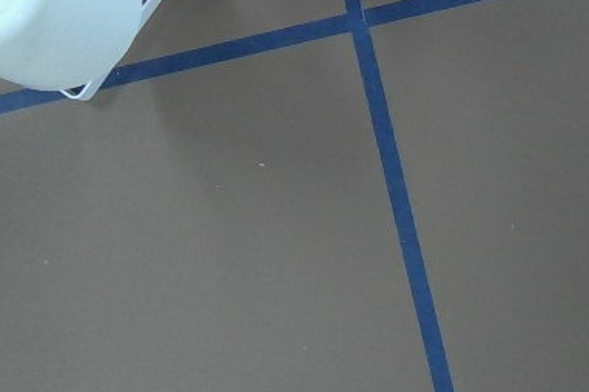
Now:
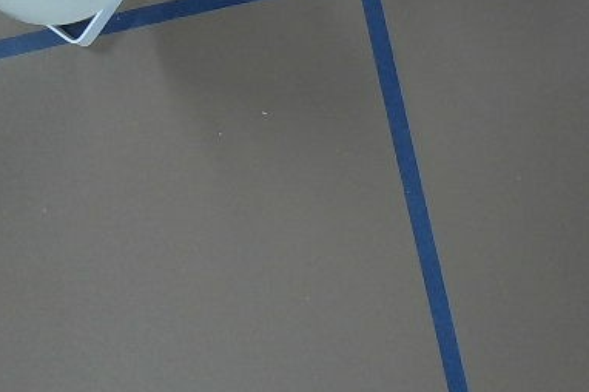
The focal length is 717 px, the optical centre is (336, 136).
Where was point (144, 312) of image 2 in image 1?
[144, 362]
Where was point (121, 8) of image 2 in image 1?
[120, 63]
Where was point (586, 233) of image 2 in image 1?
[580, 281]
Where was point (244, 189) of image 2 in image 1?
[242, 239]
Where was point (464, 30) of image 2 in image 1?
[457, 81]
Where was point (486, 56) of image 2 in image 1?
[479, 107]
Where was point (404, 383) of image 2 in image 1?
out of view
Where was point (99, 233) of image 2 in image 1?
[100, 284]
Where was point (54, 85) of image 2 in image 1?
[55, 139]
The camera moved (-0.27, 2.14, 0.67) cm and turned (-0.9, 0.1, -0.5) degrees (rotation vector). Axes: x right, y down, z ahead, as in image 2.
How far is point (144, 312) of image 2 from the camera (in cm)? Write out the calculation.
Match in image 1: (144, 362)
Lens distortion: small
With the camera's turn undone = (144, 362) rotated by (0.9, -0.1, 0.5) degrees = (142, 348)
Parallax in y = 348 − 312 = 36 px
Pixels from centre = 348 − 136 = 212 px
Depth = (focal length × move down − pixels from centre × move ahead) ÷ parallax = (717 × 2.14 − 212 × 0.67) ÷ 36 = (1534.38 − 142.04) ÷ 36 = 1392.34 ÷ 36 = 38.7 cm
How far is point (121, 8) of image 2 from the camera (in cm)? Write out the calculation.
Match in image 1: (120, 63)
Lens distortion: small
With the camera's turn undone = (120, 63) rotated by (0.9, -0.1, 0.5) degrees = (119, 50)
Parallax in y = 50 − 8 = 42 px
Pixels from centre = 50 − 136 = -86 px
Depth = (focal length × move down − pixels from centre × move ahead) ÷ parallax = (717 × 2.14 − (-86) × 0.67) ÷ 42 = (1534.38 − (-57.62)) ÷ 42 = 1592 ÷ 42 = 37.9 cm
